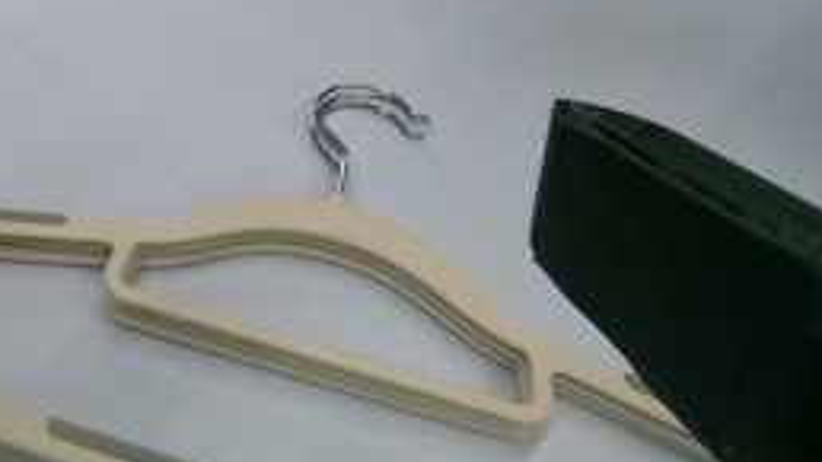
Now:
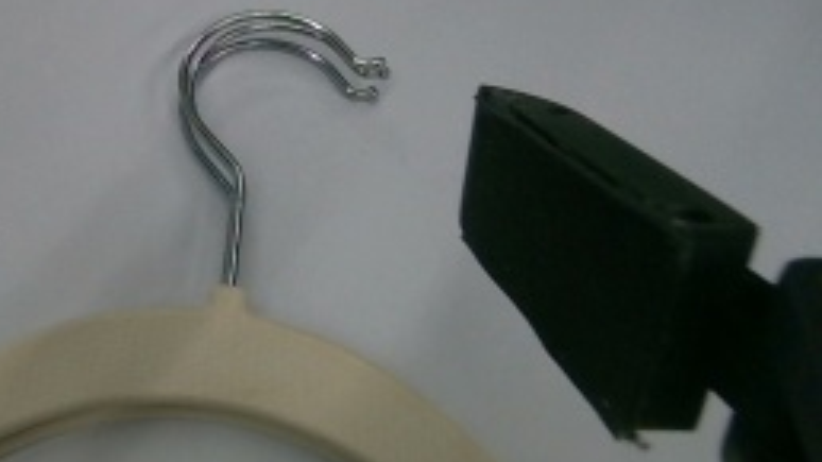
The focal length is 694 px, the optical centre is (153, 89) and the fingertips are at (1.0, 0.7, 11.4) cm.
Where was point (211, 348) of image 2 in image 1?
[328, 215]
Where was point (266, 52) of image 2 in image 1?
[356, 109]
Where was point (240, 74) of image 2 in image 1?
[343, 119]
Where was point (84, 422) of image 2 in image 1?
[255, 250]
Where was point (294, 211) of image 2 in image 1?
[374, 180]
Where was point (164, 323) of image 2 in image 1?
[302, 202]
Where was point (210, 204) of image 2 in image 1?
[326, 172]
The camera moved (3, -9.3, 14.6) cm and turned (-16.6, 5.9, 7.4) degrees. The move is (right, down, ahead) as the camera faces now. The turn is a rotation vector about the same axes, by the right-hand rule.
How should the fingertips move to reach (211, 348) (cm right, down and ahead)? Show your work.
Same point in image 1: (328, 215)
Lens distortion: small
Without the rotation = (328, 215) rotated by (16.6, -5.9, -7.4) degrees = (254, -6)
Disparity in y = -6 - 348 = -354 px
Pixels from centre = -6 - 89 = -95 px
Depth = (focal length · move down - pixels from centre · move ahead) / disparity = (694 · (-9.3) - (-95) · 14.6) / (-354) = (-6454.2 - (-1387)) / (-354) = -5067.2 / (-354) = 14.3 cm
Right of the camera = (x - centre x) · depth / focal length = (211 - 153) · 14.3 / 694 = 1.2 cm
Down from the camera = (y - centre y) · depth / focal length = (348 - 89) · 14.3 / 694 = 5.3 cm
Offset = (right, down, depth) - fingertips = (1.2, 5.3, 14.3) - (1.0, 0.7, 11.4) = (0.2, 4.6, 2.9) cm
Is that point where the fingertips would close? no
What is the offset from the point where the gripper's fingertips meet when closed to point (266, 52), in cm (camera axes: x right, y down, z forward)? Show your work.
Same point in image 1: (356, 109)
Lens distortion: small
Without the rotation = (356, 109) rotated by (16.6, -5.9, -7.4) degrees = (274, -116)
Disparity in y = -116 - 52 = -168 px
Pixels from centre = -116 - 89 = -205 px
Depth = (focal length · move down - pixels from centre · move ahead) / disparity = (694 · (-9.3) - (-205) · 14.6) / (-168) = (-6454.2 - (-2993)) / (-168) = -3461.2 / (-168) = 20.6 cm
Right of the camera = (x - centre x) · depth / focal length = (266 - 153) · 20.6 / 694 = 3.4 cm
Down from the camera = (y - centre y) · depth / focal length = (52 - 89) · 20.6 / 694 = -1.1 cm
Offset = (right, down, depth) - fingertips = (3.4, -1.1, 20.6) - (1.0, 0.7, 11.4) = (2.4, -1.8, 9.2) cm
Is that point where the fingertips would close? no
